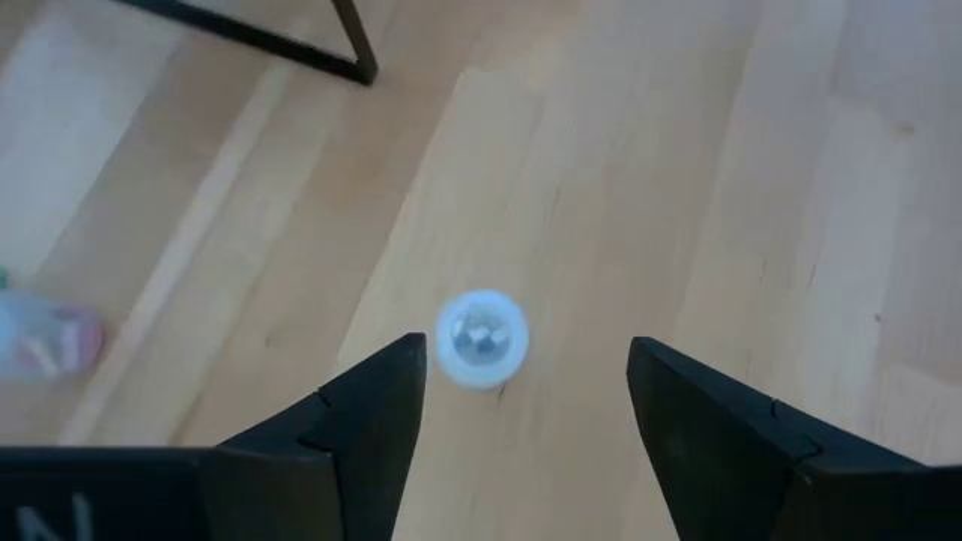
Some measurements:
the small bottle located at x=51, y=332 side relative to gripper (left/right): left
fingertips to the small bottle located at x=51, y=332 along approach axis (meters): 0.075
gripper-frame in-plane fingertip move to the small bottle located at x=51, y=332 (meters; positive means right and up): -0.184, -0.032
